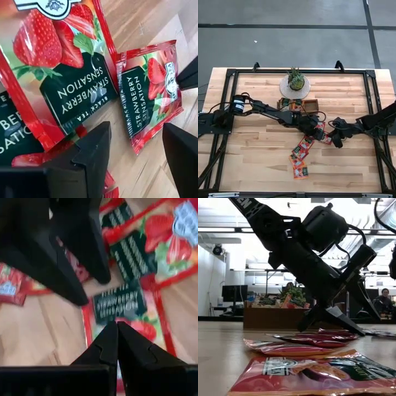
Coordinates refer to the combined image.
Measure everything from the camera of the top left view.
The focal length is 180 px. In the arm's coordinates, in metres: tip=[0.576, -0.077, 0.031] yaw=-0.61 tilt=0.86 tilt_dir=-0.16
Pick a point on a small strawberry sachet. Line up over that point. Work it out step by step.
Small strawberry sachet: pixel (149, 90)
Spot straight below the gripper: (129, 129)
Gap right in the picture ~ 0.016 m
Gap up in the picture ~ 0.026 m
Picture right, in the arm's axes = (cos(yaw), sin(yaw)) = (cos(-0.61), sin(-0.61)) = (0.820, -0.573)
Picture up, in the arm's axes = (-sin(yaw), cos(yaw)) = (0.573, 0.820)
Move = gap right * picture right + gap up * picture up = 0.016 * (0.820, -0.573) + 0.026 * (0.573, 0.820) = (0.028, 0.012) m
New position = tip + move = (0.576, -0.077) + (0.028, 0.012) = (0.604, -0.065) m
Length of the move = sqrt(0.028**2 + 0.012**2) = 0.030 m
Lined up already (within 0.02 m)? 0.030 >= 0.02, so no
